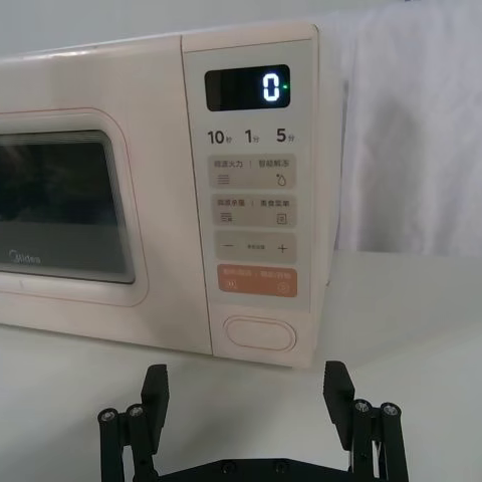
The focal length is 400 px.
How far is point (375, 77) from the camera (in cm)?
52.2
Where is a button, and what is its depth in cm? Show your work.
Position in the image: (259, 332)
Edge pixels: (224, 328), (295, 338)
Apparent span = sqrt((295 - 224)^2 + (338 - 328)^2) = 72 px
Physical span: about 5.6 cm
Distance = focal length * physical span / apparent span = 400 * 5.6 / 72 = 31.1 cm
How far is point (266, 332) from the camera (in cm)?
30.3
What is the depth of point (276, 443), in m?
0.264
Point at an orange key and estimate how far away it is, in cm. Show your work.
Position in the image: (257, 282)
Edge pixels: (218, 277), (296, 283)
Apparent span = sqrt((296 - 218)^2 + (283 - 277)^2) = 78 px
Physical span: about 5.8 cm
Distance = focal length * physical span / apparent span = 400 * 5.8 / 78 = 29.7 cm
